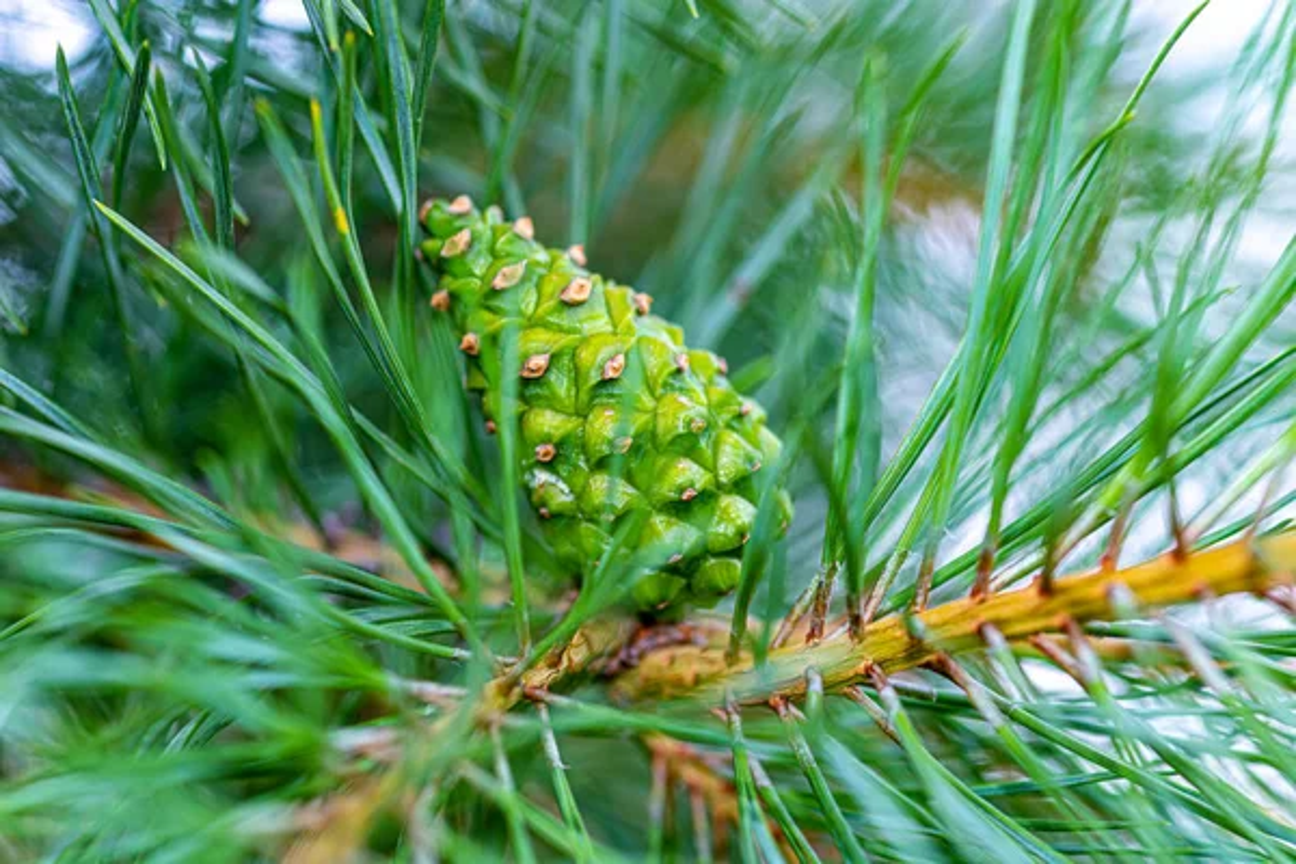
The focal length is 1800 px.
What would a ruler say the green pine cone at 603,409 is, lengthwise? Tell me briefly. 4cm end to end.
